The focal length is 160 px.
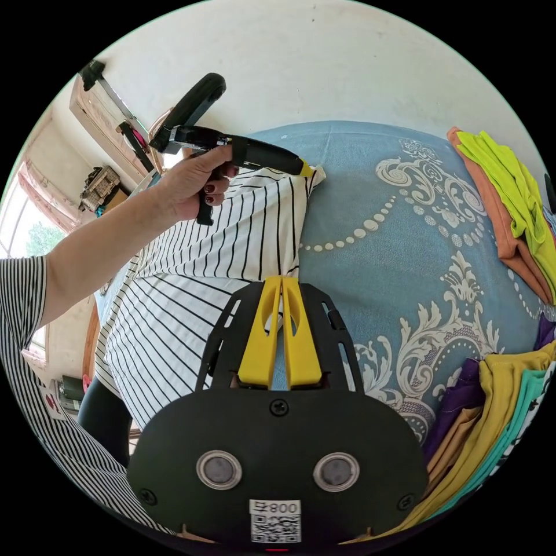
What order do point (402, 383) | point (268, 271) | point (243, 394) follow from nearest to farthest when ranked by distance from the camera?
point (243, 394), point (402, 383), point (268, 271)

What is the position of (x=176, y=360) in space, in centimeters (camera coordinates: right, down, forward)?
(-19.1, 14.3, 24.5)

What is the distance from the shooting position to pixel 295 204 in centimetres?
28.3

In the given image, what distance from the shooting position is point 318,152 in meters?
0.361

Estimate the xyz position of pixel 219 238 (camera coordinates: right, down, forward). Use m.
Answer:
(-0.129, -0.094, 0.325)

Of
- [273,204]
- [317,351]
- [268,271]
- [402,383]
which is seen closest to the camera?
[317,351]

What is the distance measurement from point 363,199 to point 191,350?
16.09 inches

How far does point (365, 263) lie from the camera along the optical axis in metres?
0.212

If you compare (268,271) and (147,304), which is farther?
(147,304)

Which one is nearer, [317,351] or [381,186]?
[317,351]

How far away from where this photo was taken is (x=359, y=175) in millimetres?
283

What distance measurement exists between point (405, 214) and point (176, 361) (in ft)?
1.593

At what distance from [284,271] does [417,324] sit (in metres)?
0.193

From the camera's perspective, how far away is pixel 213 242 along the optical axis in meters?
0.328

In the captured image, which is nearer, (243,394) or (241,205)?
(243,394)

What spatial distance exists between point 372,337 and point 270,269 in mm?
169

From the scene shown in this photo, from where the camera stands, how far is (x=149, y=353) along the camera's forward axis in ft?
0.901

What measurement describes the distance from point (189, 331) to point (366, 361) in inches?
11.12

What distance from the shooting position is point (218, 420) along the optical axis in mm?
39

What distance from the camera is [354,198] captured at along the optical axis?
0.862 feet

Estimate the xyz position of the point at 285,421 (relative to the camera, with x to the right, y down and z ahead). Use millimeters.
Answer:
(2, 44, 41)

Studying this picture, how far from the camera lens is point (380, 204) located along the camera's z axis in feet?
0.786

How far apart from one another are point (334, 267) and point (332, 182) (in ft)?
0.671
